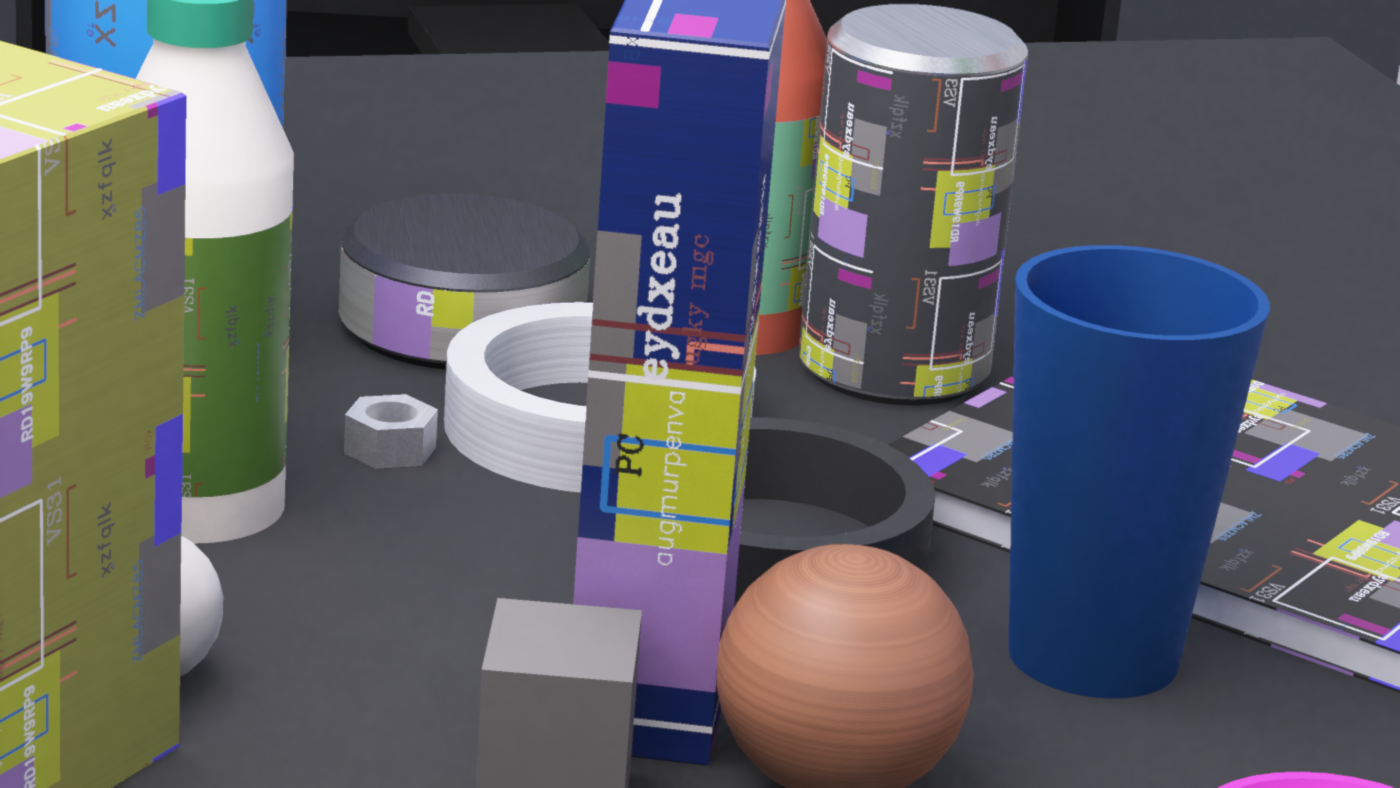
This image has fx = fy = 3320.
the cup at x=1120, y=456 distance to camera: 89.6 cm
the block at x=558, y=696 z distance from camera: 82.2 cm
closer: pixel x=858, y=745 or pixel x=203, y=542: pixel x=858, y=745
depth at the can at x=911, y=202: 108.1 cm
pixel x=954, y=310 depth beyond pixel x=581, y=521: 24.3 cm
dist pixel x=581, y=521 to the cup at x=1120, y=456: 15.0 cm
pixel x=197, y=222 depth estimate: 94.0 cm
